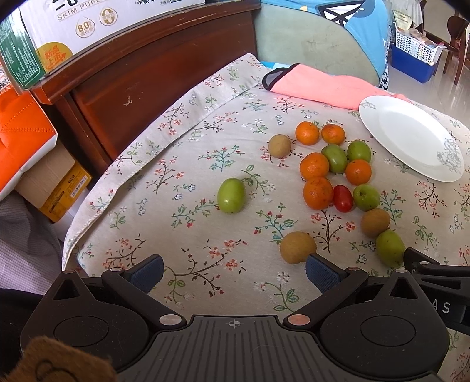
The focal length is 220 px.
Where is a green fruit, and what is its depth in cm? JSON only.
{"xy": [231, 195], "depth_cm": 20.9}
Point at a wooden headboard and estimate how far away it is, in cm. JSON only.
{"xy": [110, 92], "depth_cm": 23.1}
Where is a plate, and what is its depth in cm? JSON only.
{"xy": [413, 137], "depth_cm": 25.0}
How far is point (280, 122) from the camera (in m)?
0.30
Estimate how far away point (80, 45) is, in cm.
18.5
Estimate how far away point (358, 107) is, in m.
0.30
